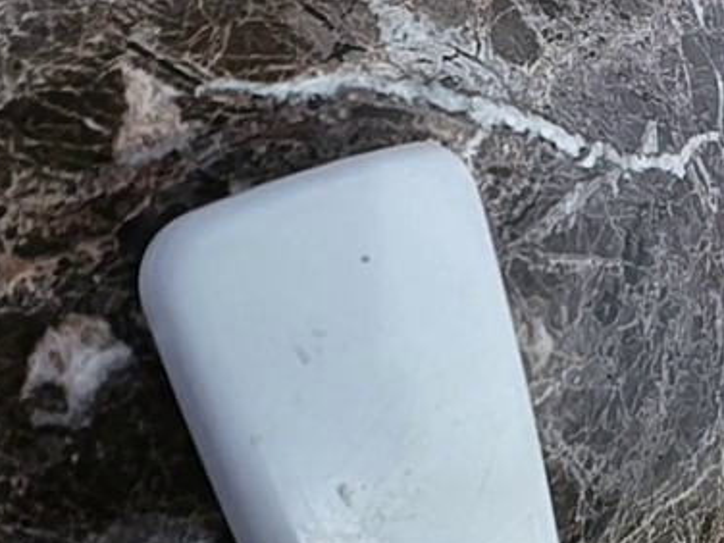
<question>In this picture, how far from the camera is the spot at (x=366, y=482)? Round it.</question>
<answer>Approximately 3 inches.</answer>
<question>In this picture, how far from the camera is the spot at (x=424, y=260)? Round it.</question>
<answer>Approximately 4 inches.</answer>
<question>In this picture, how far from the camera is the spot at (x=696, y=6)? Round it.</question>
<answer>Approximately 8 inches.</answer>
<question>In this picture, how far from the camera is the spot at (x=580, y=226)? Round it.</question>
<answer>Approximately 6 inches.</answer>
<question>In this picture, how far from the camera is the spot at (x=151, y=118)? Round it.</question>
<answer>Approximately 4 inches.</answer>
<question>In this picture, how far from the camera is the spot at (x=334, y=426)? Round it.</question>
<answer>Approximately 3 inches.</answer>
